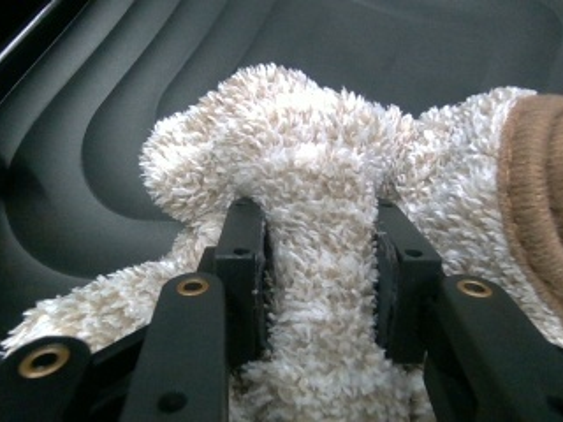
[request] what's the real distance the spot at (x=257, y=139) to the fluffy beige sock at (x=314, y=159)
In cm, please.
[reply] 1.7 centimetres
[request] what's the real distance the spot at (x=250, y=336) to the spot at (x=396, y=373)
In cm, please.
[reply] 3.5 centimetres
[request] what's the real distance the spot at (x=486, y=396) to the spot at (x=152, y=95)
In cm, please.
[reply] 14.3 centimetres
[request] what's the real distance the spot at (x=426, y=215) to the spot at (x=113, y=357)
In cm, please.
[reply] 9.0 centimetres
